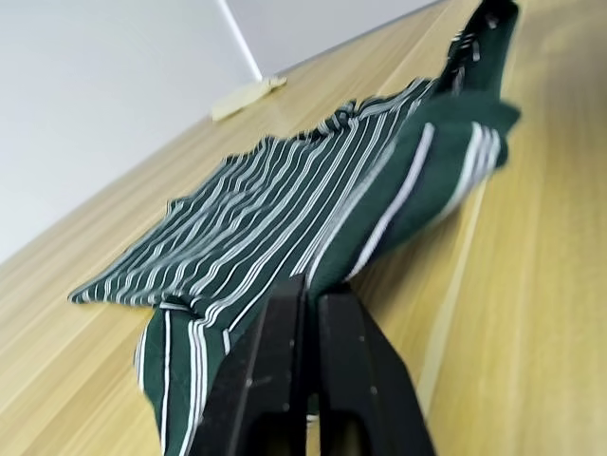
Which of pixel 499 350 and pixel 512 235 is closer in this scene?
pixel 499 350

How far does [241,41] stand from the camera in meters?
0.93

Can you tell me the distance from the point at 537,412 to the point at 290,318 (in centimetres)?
9.4

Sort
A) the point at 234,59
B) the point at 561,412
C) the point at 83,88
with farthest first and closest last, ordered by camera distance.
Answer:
the point at 234,59, the point at 83,88, the point at 561,412

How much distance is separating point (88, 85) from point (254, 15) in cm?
52.5

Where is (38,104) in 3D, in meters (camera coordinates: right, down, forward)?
(-0.567, -0.291, 0.591)

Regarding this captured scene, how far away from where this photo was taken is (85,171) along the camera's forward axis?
0.67m

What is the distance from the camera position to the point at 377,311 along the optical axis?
0.489 feet

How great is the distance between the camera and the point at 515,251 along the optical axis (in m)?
0.14

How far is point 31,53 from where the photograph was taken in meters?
0.57

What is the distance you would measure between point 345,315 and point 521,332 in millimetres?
91

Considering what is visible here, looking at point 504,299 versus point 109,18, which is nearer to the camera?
point 504,299

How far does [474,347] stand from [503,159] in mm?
135

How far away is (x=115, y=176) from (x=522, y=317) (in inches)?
33.54

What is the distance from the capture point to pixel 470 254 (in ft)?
0.49

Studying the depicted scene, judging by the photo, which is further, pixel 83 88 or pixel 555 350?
pixel 83 88

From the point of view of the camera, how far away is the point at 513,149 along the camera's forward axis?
7.67 inches

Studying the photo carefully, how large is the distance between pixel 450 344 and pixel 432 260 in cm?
4.7

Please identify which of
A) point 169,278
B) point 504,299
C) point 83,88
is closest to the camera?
point 504,299

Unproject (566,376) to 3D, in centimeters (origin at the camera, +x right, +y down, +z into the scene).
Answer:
(9.0, 4.6, 10.0)

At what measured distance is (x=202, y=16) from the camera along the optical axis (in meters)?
0.84

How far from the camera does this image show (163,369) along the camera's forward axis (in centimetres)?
15.6

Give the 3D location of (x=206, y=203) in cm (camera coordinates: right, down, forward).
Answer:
(-13.0, -5.1, 36.0)
